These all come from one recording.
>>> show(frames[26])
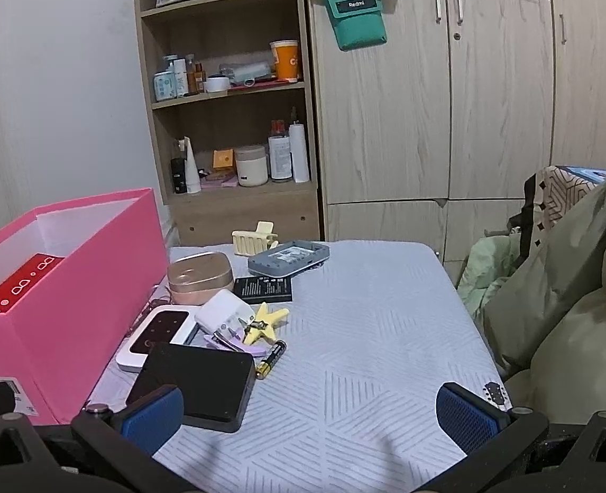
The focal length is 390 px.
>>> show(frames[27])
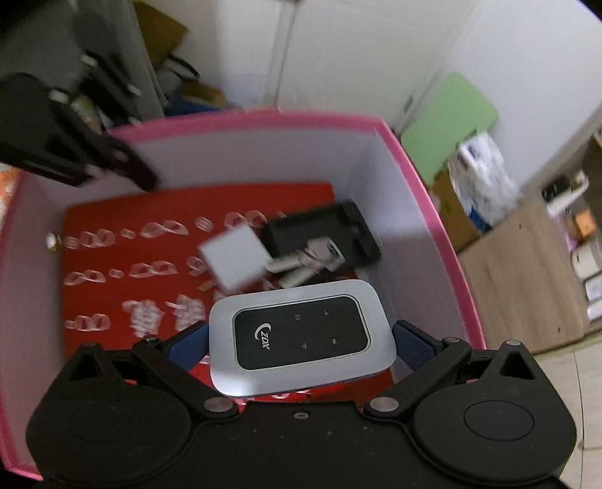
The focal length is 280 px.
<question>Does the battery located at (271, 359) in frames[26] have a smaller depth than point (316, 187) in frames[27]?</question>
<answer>No</answer>
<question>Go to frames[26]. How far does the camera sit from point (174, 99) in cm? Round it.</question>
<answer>110 centimetres</answer>
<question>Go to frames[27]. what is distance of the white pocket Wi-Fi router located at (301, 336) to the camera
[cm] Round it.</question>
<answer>13 centimetres</answer>
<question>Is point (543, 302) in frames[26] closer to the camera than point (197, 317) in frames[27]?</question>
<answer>No</answer>
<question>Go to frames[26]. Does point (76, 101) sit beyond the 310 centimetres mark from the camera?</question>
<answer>No</answer>
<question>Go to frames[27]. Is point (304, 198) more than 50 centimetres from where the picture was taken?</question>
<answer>No</answer>
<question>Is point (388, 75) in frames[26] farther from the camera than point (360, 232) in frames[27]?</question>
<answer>Yes</answer>
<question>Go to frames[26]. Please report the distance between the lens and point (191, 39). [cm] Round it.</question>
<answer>123 centimetres</answer>
